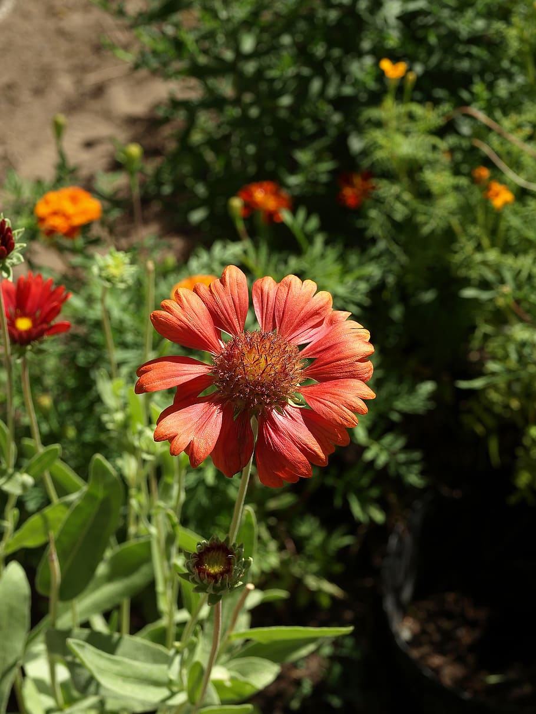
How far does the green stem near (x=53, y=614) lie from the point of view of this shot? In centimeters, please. 41.9
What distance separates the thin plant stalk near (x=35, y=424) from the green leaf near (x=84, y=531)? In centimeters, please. 6.1
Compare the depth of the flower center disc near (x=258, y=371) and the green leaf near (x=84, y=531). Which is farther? green leaf
